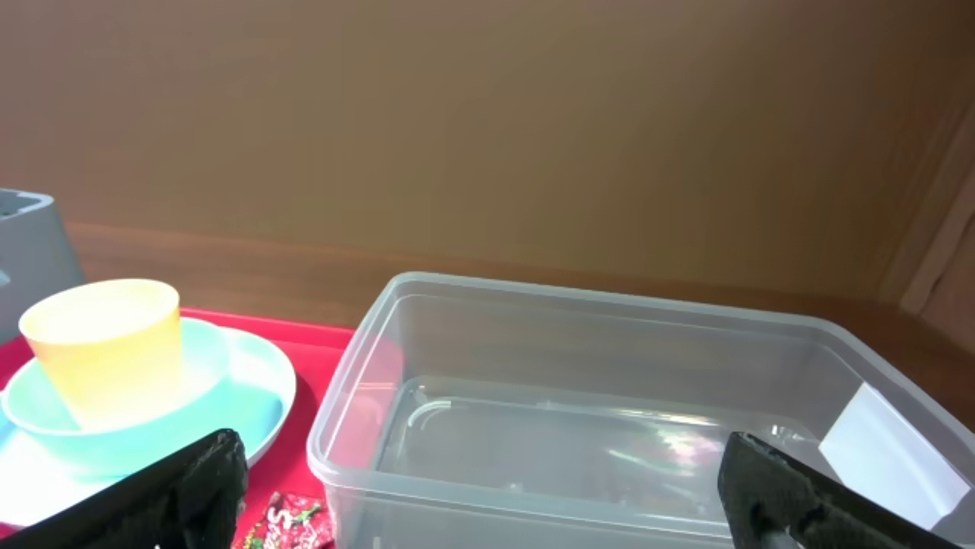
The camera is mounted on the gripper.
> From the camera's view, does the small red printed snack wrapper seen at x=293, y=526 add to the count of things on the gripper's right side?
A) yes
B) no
B)
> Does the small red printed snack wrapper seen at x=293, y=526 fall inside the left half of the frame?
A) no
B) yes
B)
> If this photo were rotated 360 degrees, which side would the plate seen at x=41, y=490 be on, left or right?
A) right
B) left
B)
